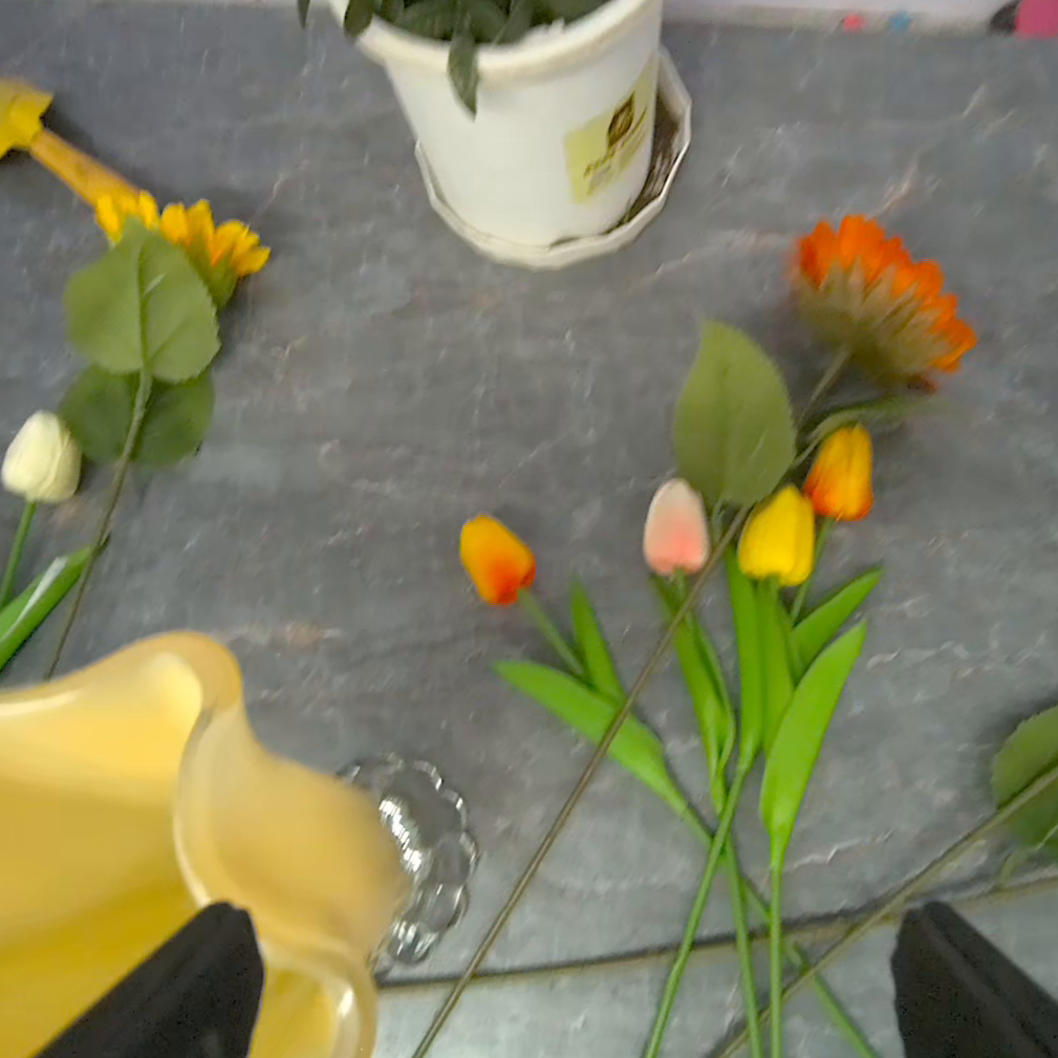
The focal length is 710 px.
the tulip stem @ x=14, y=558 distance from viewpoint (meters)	0.408
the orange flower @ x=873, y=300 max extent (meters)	0.096
